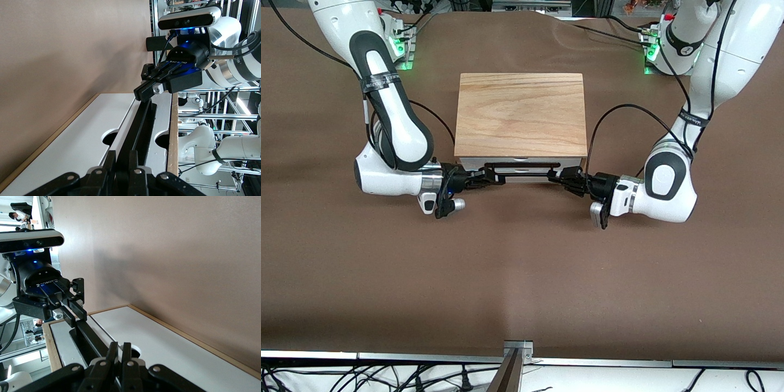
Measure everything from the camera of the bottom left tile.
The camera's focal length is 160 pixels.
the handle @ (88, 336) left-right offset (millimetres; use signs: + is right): -46
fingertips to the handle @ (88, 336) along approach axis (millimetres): 45
